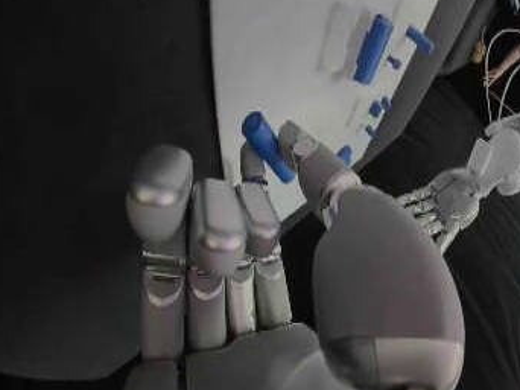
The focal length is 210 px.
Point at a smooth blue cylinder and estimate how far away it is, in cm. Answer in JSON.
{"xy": [374, 44], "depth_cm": 17.1}
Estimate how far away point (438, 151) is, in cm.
143.7
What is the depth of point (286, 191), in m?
0.35
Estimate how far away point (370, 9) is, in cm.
17.1
